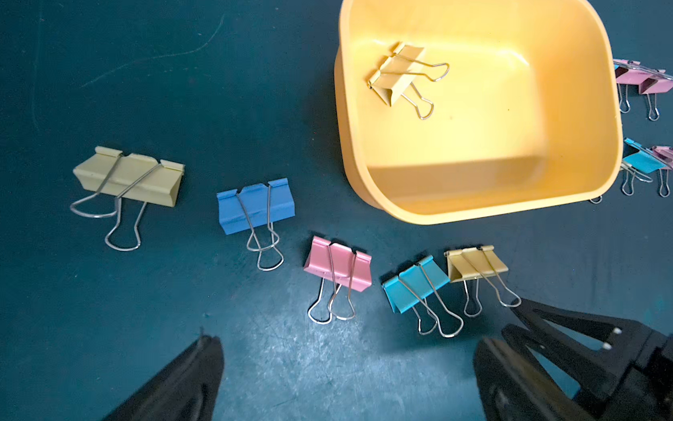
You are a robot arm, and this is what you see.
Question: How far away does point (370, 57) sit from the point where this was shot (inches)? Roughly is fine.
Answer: ~9 inches

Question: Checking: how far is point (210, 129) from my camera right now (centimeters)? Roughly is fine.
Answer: ~20 centimeters

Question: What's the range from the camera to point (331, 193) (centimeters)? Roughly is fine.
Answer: ~22 centimeters

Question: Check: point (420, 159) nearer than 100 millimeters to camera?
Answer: No

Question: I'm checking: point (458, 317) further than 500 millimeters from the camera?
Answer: No

